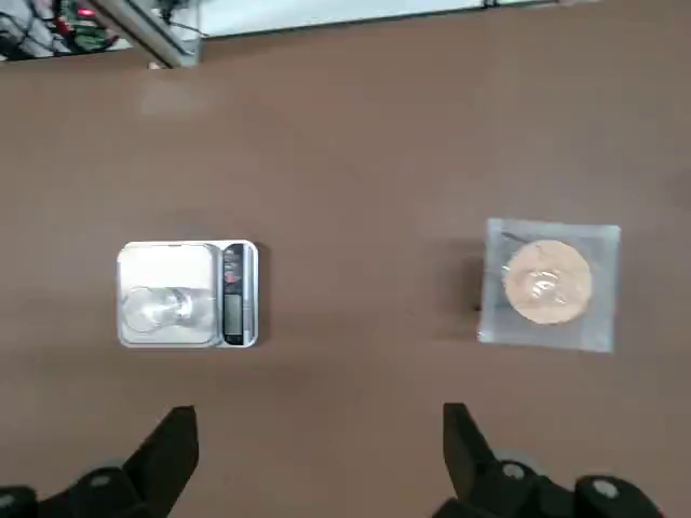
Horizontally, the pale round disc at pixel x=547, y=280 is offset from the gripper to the right.
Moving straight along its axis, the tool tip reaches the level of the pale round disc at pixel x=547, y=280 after 0.26 m.
